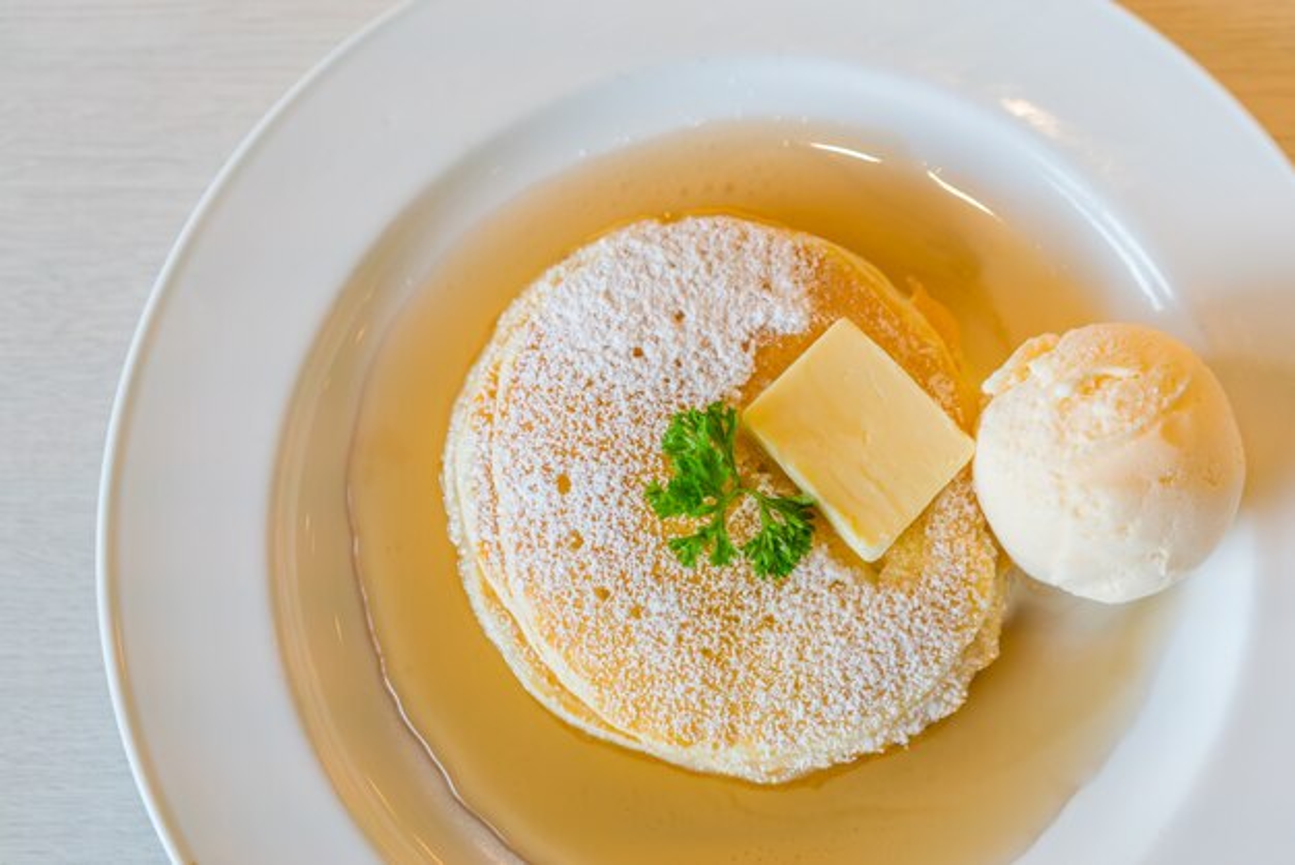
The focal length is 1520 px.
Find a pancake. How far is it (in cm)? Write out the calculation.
Position in the image: (617, 557)
Edge pixels: (551, 272), (857, 756)
Apparent span = √((857 - 551)² + (756 - 272)²) = 573 px
Actual span ≈ 11.3 cm
Distance = focal length × actual span / apparent span = 1520 × 11.3 / 573 = 30.0 cm
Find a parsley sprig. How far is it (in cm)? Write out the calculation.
Position in the image: (718, 495)
Edge pixels: (667, 427), (787, 574)
Apparent span = √((787 - 667)² + (574 - 427)²) = 190 px
Actual span ≈ 3.6 cm
Distance = focal length × actual span / apparent span = 1520 × 3.6 / 190 = 28.8 cm
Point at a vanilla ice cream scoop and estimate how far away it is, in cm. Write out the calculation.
Position in the image: (1107, 460)
Edge pixels: (1062, 336), (1157, 590)
Apparent span = √((1157 - 1062)² + (590 - 336)²) = 271 px
Actual span ≈ 5.0 cm
Distance = focal length × actual span / apparent span = 1520 × 5.0 / 271 = 28.0 cm
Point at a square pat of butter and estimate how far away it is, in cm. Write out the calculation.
Position in the image: (859, 437)
Edge pixels: (797, 359), (919, 514)
Apparent span = √((919 - 797)² + (514 - 359)²) = 197 px
Actual span ≈ 3.8 cm
Distance = focal length × actual span / apparent span = 1520 × 3.8 / 197 = 29.3 cm
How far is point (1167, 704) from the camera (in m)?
0.30
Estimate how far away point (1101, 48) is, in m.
0.32
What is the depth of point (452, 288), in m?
0.34
